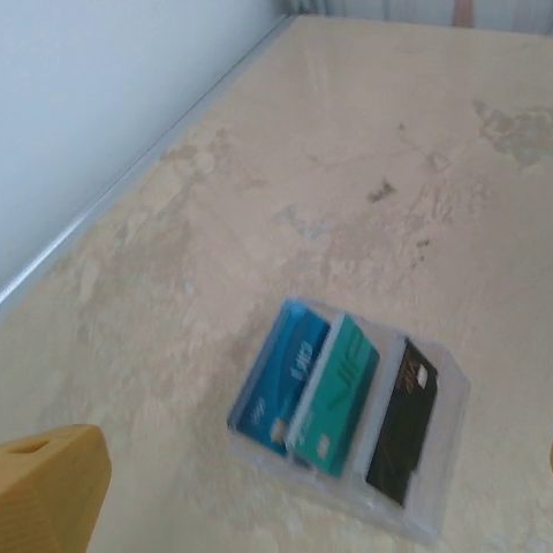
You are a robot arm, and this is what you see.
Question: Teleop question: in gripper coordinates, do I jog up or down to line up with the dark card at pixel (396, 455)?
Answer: Down

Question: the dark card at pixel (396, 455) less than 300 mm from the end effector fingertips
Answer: Yes

